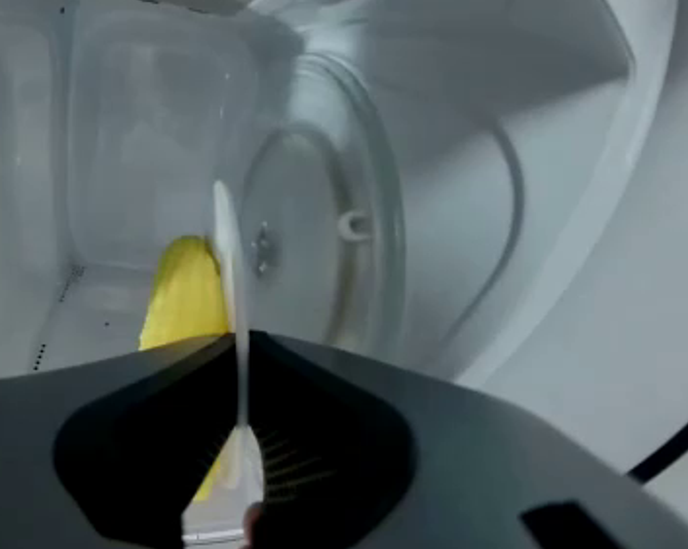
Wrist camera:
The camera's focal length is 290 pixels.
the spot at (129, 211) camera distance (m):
0.242
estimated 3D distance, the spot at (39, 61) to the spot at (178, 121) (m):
0.133
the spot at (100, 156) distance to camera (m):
0.195
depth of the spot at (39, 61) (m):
0.101
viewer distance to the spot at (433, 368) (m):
0.103
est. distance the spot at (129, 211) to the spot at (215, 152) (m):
0.113
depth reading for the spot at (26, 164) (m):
0.132
